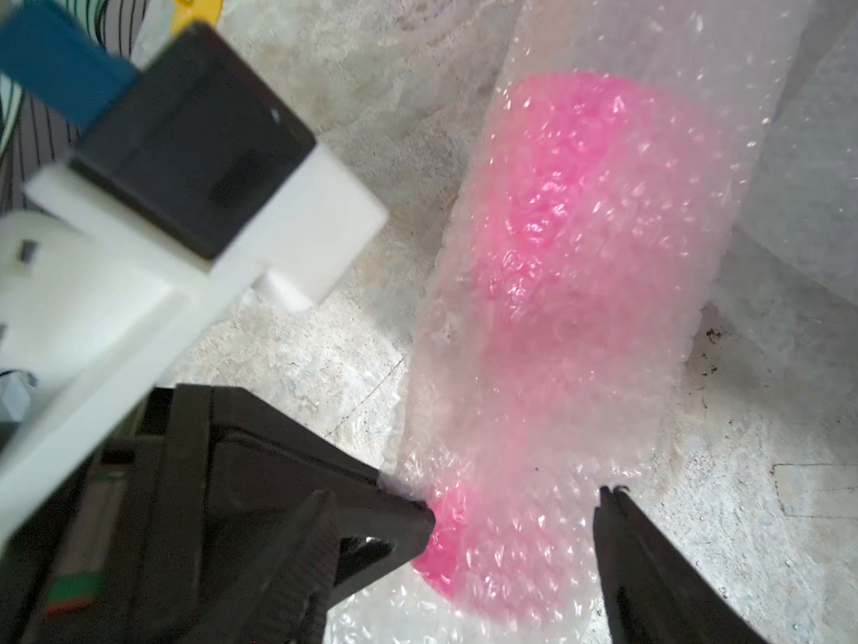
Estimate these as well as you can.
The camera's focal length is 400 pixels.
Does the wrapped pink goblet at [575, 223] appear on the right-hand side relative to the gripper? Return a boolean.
true
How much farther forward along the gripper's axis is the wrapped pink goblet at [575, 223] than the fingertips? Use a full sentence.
To be level with the wrapped pink goblet at [575, 223], the gripper must still advance 2.6 in.
